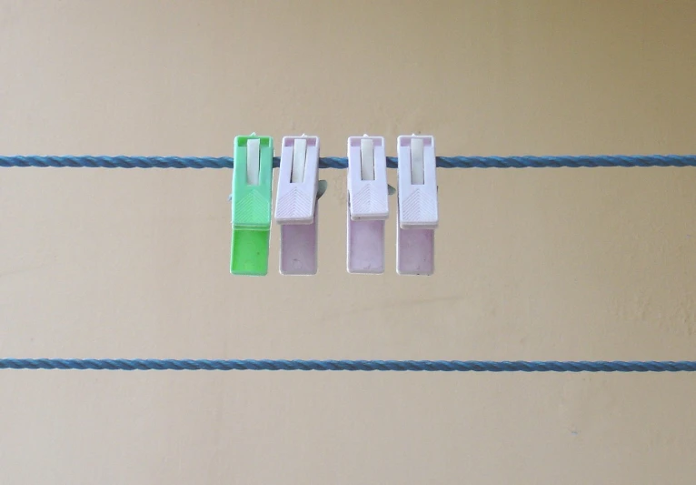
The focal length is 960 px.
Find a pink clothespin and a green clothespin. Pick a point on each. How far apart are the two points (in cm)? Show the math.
Pink clothespin: at (416, 206), depth ≈ 38.2 cm
Green clothespin: at (252, 204), depth ≈ 38.6 cm
Offset across the image ≈ 6.6 cm
Depth offset = 38.6 - 38.2 = 0.4 cm
Straight-line distance = sqrt(offset across the image^2 + depth offset^2) = sqrt(6.6^2 + 0.4^2) = 6.6 cm
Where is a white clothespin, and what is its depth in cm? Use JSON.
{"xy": [367, 204], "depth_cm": 38.0}
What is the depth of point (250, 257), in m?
0.386
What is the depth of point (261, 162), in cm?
39.6
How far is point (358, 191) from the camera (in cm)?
38.4
